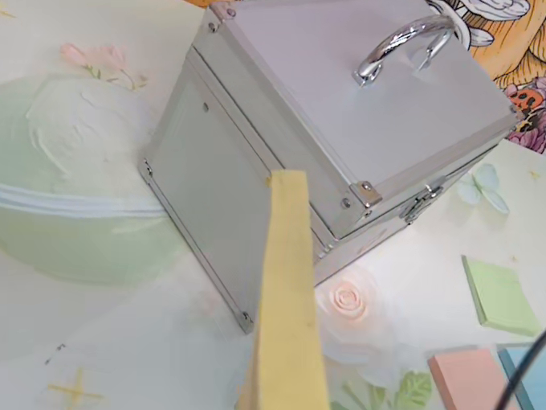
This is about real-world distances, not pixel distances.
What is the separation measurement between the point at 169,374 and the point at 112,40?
0.315 meters

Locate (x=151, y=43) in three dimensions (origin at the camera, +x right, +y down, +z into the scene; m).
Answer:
(-0.122, -0.149, 0.554)

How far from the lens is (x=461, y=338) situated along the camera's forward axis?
0.530 m

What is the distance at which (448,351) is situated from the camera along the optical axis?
0.510 meters

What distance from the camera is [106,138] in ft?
1.512

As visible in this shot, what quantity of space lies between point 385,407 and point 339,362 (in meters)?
0.052

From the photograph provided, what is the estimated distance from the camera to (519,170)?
2.552ft

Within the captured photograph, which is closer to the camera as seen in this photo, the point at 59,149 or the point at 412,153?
the point at 412,153

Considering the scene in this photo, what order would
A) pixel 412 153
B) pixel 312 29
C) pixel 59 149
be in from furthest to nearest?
pixel 59 149
pixel 312 29
pixel 412 153

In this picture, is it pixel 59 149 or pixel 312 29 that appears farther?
pixel 59 149

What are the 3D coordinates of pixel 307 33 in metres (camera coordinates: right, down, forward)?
(0.023, -0.110, 0.382)

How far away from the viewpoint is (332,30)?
0.401 metres

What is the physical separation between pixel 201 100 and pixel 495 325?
0.384m

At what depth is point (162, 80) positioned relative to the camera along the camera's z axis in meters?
0.531

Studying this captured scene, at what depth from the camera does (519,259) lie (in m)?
0.653

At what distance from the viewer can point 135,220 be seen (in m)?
0.427

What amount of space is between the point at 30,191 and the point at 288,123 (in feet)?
0.661

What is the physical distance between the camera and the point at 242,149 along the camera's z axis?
0.367 meters

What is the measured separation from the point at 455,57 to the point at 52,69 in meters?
0.347

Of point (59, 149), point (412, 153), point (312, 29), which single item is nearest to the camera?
point (412, 153)

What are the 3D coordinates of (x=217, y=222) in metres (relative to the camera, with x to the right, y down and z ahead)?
(-0.042, 0.013, 0.405)

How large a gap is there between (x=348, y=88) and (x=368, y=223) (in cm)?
8.7
